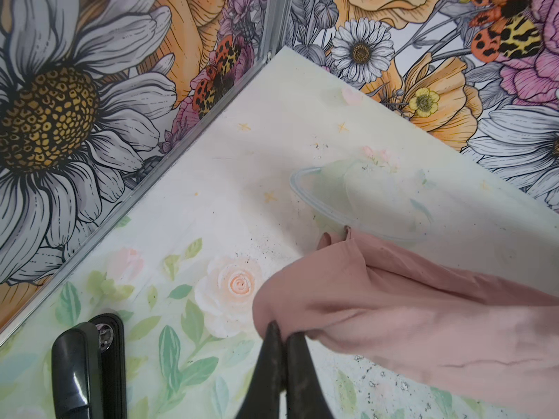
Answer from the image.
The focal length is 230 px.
What's the straight distance from the surface at column 293, row 333 over to the surface at column 158, row 264, in cm? A rough figure will do. Tell me briefly. Answer: 28 centimetres or so.
In terms of distance to the camera, which is greater: the surface at column 158, row 363 or the surface at column 344, row 43? Answer in a sentence. Answer: The farther one is the surface at column 344, row 43.
Which one is closer up, the surface at column 411, row 39 or the surface at column 293, row 333? Answer in a sentence. Answer: The closer one is the surface at column 293, row 333.
Where along the depth axis is the surface at column 213, row 40, counting from the camera, in cm? A rough figure will do. Answer in a sentence. Answer: The camera is 37 centimetres from the surface at column 213, row 40.
Camera-to-surface at column 176, row 181 range, in cm? A rough figure will do. Tell me briefly. Answer: Roughly 36 centimetres.
Estimate how far from the lens the surface at column 158, row 264 is. (Unit: cm) A rough figure will do. Tell me briefly. Answer: 32 centimetres from the camera.
Report the point-to-point distance between the surface at column 176, row 181 and the surface at column 411, row 39. (Unit: cm) A rough figure will do. Tell me briefly. Answer: About 48 centimetres, straight-line.
